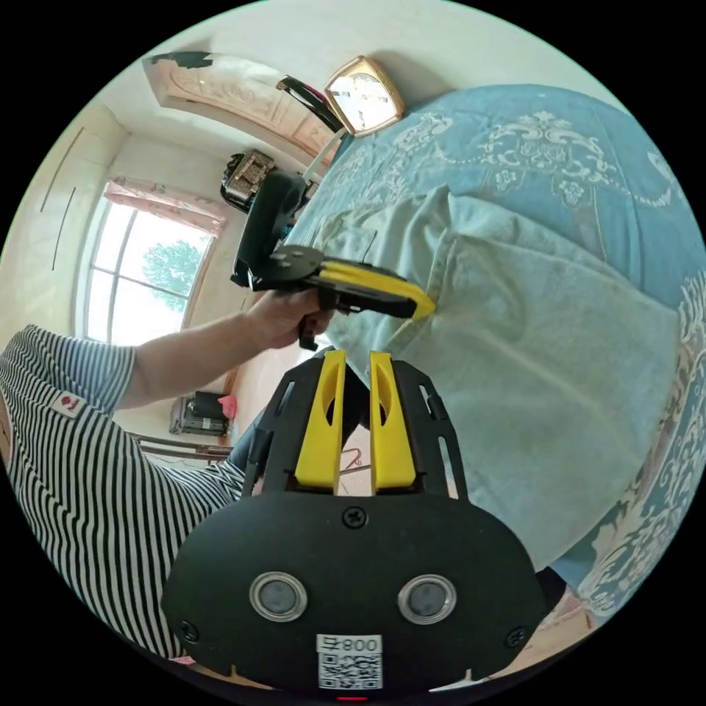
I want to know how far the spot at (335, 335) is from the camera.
In camera coordinates, the spot at (335, 335) has a depth of 41.0 centimetres.

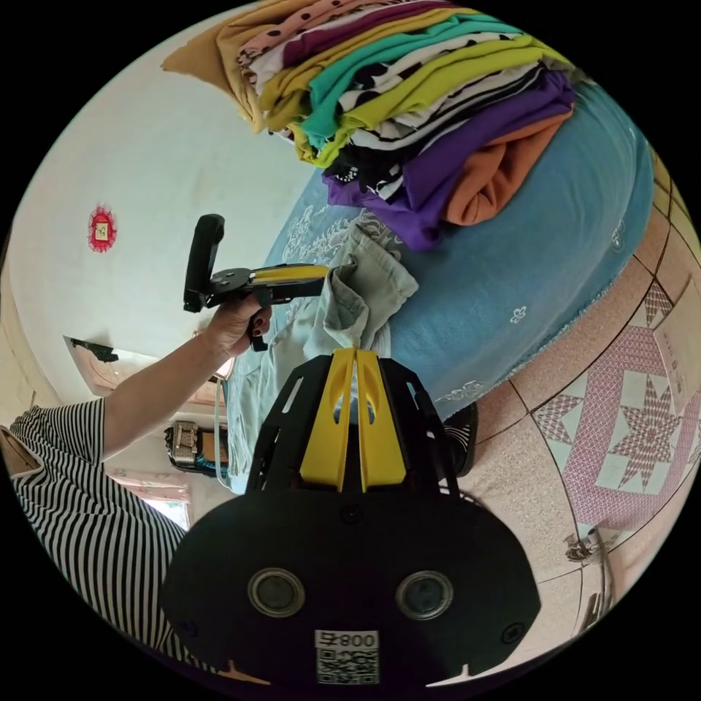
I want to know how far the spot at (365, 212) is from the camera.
In camera coordinates, the spot at (365, 212) has a depth of 35.0 centimetres.

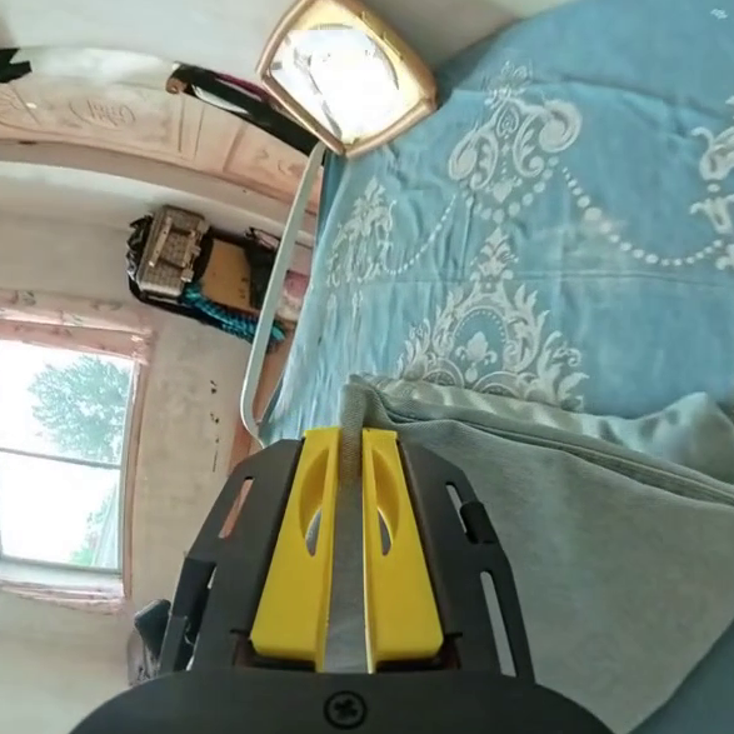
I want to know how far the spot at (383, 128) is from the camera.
In camera coordinates, the spot at (383, 128) has a depth of 83.8 centimetres.

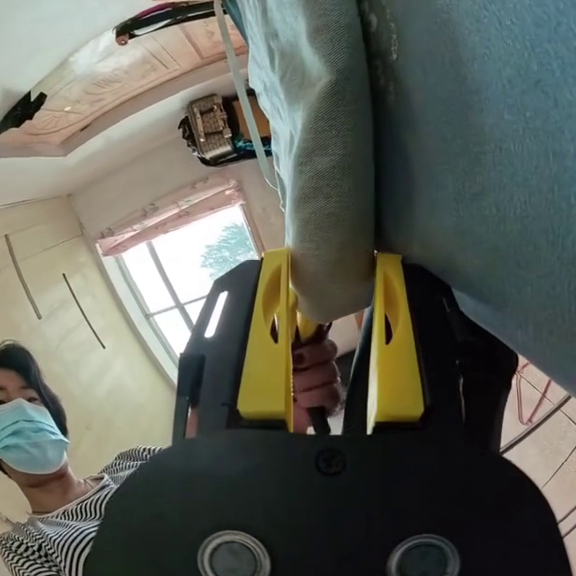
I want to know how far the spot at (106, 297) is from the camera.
In camera coordinates, the spot at (106, 297) has a depth of 363.9 centimetres.

